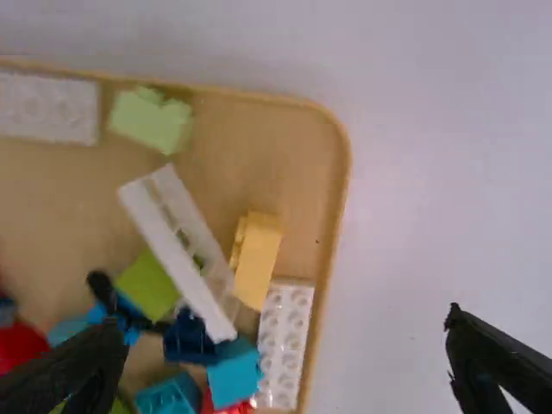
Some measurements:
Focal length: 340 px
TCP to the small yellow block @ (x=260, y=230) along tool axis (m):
0.087
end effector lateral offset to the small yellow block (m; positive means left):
0.013
